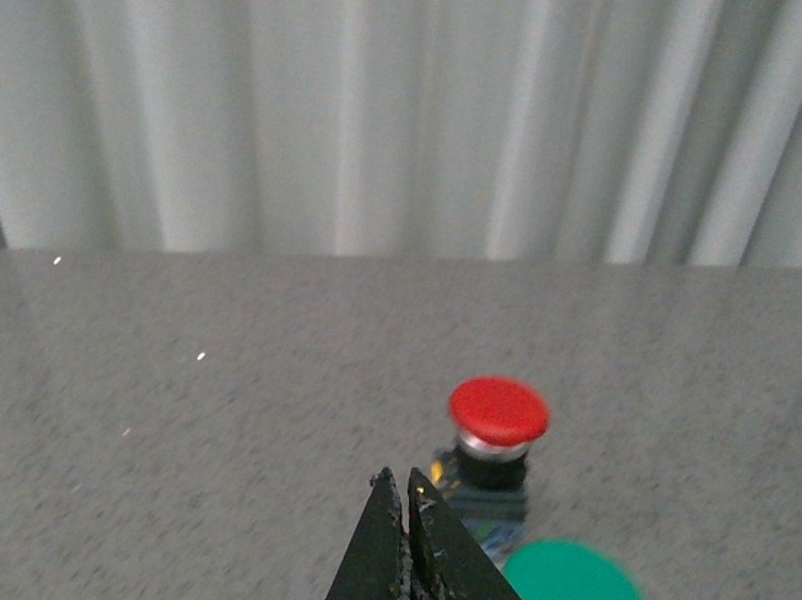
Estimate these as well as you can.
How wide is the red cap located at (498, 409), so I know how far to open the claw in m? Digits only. 0.036
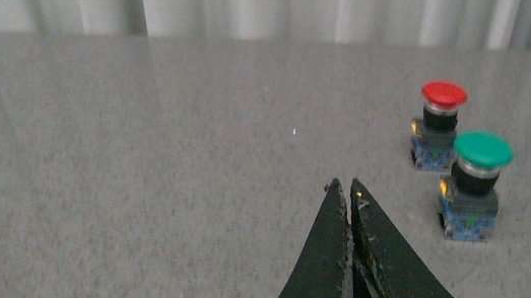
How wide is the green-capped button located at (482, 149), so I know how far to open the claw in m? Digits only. 0.035
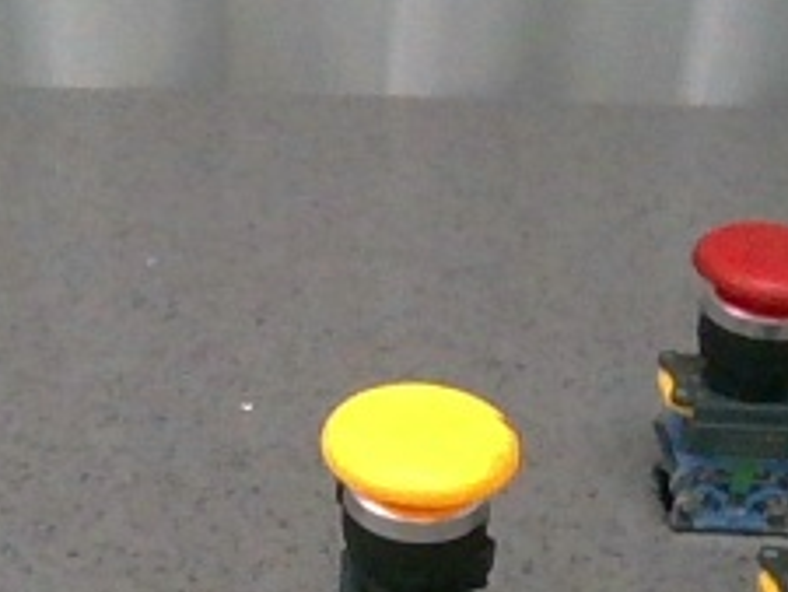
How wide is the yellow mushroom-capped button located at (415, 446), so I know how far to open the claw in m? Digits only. 0.038
